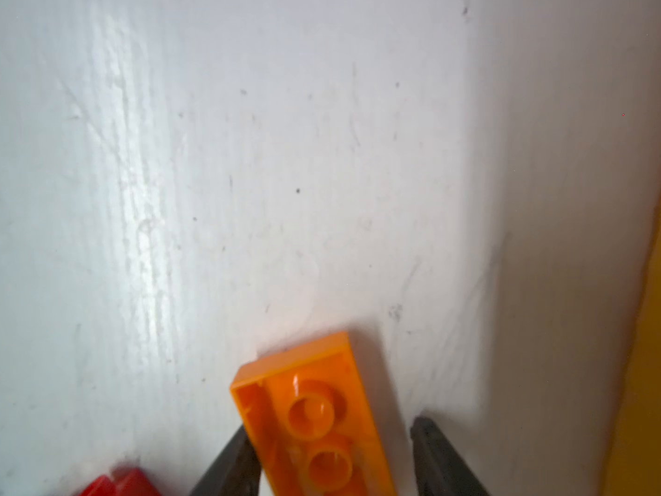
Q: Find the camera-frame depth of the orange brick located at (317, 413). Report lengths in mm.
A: 83 millimetres
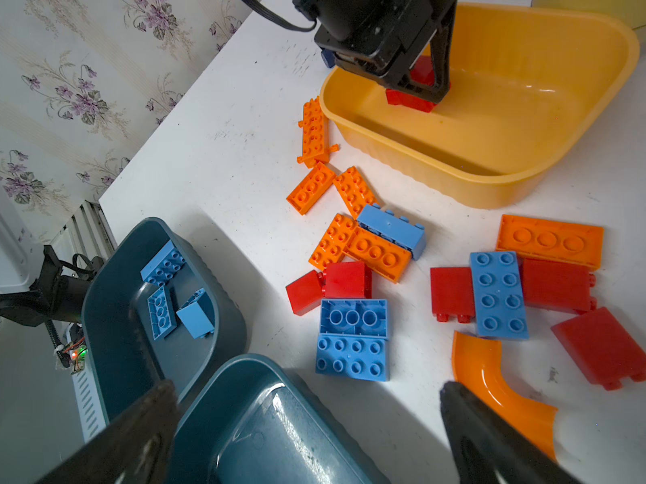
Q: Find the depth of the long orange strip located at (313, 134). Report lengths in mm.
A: 366 millimetres
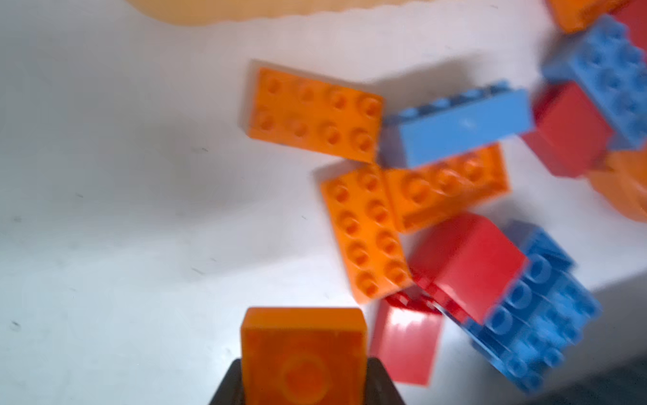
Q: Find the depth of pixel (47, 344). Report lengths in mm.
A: 153 millimetres
